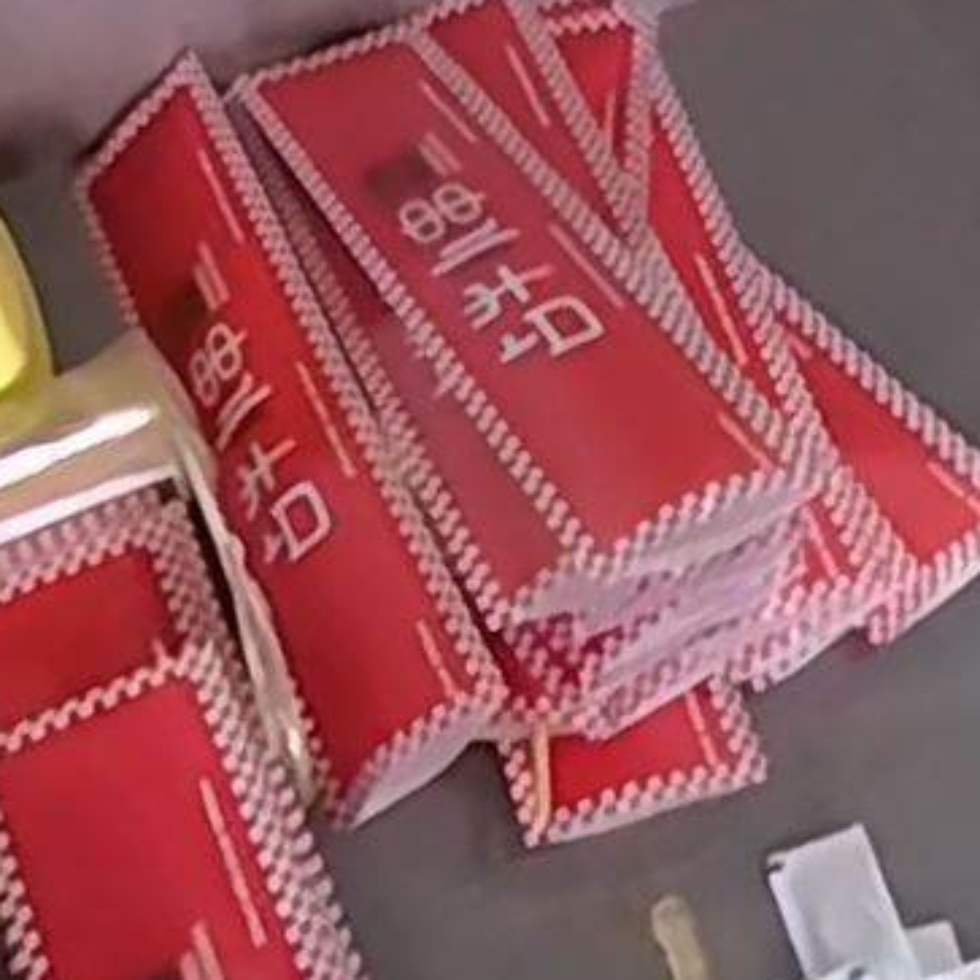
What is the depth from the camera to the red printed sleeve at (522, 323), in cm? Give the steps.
Edges: (382, 29), (677, 574)
True size across the view ~ 20.0 cm
Size in pixels = sqrt((677 - 382)**2 + (574 - 29)**2) = 620 px
Focal length ~ 1720 px
Depth = focal length * true size / size in pixels = 1720 * 20.0 / 620 = 55.5 cm
